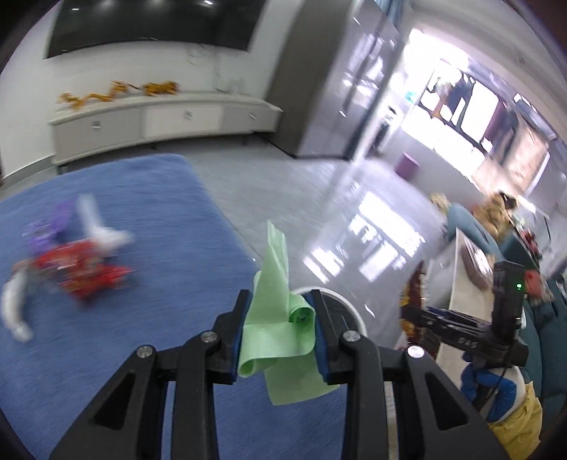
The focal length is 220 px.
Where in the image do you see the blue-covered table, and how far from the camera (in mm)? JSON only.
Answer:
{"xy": [142, 199], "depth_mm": 305}

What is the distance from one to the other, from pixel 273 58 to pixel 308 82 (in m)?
0.489

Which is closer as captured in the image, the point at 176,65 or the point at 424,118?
the point at 176,65

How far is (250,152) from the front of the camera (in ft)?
5.627

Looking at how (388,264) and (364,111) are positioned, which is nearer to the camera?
(388,264)

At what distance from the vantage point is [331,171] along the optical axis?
1.985 metres

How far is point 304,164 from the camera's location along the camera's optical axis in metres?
1.874

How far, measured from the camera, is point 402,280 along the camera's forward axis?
116.0cm

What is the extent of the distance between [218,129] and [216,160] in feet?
0.962

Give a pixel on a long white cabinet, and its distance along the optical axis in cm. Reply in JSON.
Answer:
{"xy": [159, 124], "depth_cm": 113.9}

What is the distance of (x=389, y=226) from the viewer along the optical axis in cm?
160.4

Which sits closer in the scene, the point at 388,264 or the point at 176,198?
the point at 176,198

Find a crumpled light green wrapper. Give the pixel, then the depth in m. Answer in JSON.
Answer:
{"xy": [280, 317], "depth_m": 0.099}

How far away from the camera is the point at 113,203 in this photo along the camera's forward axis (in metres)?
0.276

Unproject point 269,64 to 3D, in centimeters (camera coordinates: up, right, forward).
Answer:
(163.2, -10.2, 155.7)

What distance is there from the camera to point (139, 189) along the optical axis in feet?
1.038

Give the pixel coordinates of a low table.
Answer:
(467, 283)

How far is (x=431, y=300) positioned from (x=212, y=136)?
198.7 centimetres

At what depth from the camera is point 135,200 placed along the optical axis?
0.297m

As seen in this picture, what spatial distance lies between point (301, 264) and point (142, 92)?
5.023ft

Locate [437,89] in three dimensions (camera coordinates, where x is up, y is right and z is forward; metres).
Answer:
(2.338, 2.466, 2.102)

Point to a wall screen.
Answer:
(153, 24)
